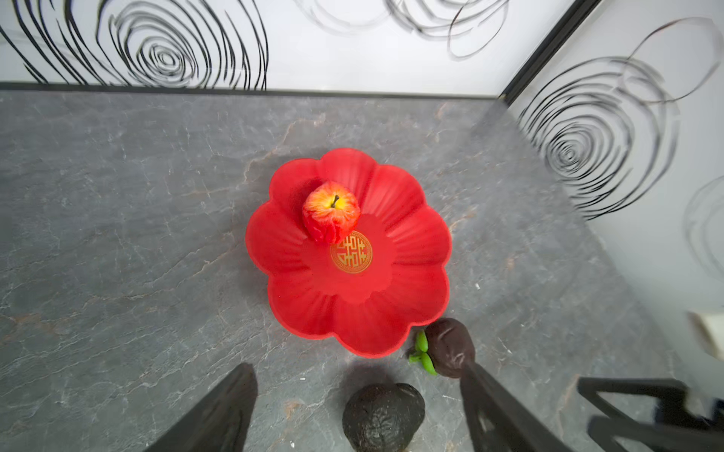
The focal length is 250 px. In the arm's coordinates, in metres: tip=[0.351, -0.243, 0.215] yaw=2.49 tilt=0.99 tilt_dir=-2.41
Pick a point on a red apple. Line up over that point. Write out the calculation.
Red apple: pixel (330, 209)
Spot straight below the gripper: (303, 378)
Gap right in the image ≈ 0.009 m
Gap up in the image ≈ 0.160 m
Image right, in the arm's axes = (cos(yaw), sin(yaw)) = (cos(2.49), sin(2.49)) = (-0.795, 0.606)
Image up, in the arm's axes = (-sin(yaw), cos(yaw)) = (-0.606, -0.795)
Move = gap right × image right + gap up × image up = 0.009 × (-0.795, 0.606) + 0.160 × (-0.606, -0.795) = (-0.104, -0.122) m
New position = tip + move = (0.351, -0.243) + (-0.104, -0.122) = (0.247, -0.365) m
Length of the move = √((-0.104)² + (-0.122)²) = 0.160 m
Already lined up (within 0.02 m)? 0.160 ≥ 0.02, so no
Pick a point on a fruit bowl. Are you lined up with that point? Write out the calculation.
Fruit bowl: pixel (365, 287)
Spot straight below the gripper: (303, 378)
Gap right in the image ≈ 0.071 m
Gap up in the image ≈ 0.097 m
Image right, in the arm's axes = (cos(yaw), sin(yaw)) = (cos(2.49), sin(2.49)) = (-0.795, 0.606)
Image up, in the arm's axes = (-sin(yaw), cos(yaw)) = (-0.606, -0.795)
Move = gap right × image right + gap up × image up = 0.071 × (-0.795, 0.606) + 0.097 × (-0.606, -0.795) = (-0.115, -0.034) m
New position = tip + move = (0.351, -0.243) + (-0.115, -0.034) = (0.236, -0.277) m
Length of the move = √((-0.115)² + (-0.034)²) = 0.120 m
Lined up (within 0.02 m)? 0.120 ≥ 0.02, so no
